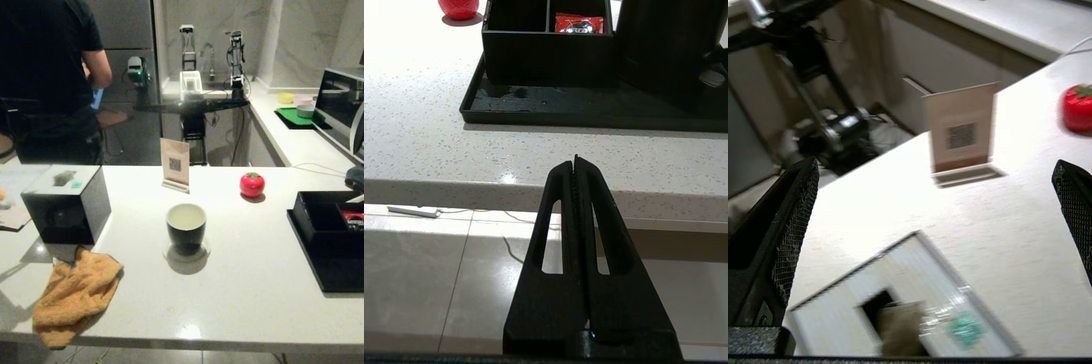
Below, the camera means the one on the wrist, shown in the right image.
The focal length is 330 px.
camera range to the tissue box at (910,298) ... 26.1 cm.
the spot at pixel (1068,266) depth (from camera) ... 41.7 cm.
depth reading for the spot at pixel (1030,273) ... 41.6 cm.
farther target (the spot at pixel (744,68), the spot at pixel (838,260)) ... The spot at pixel (744,68).
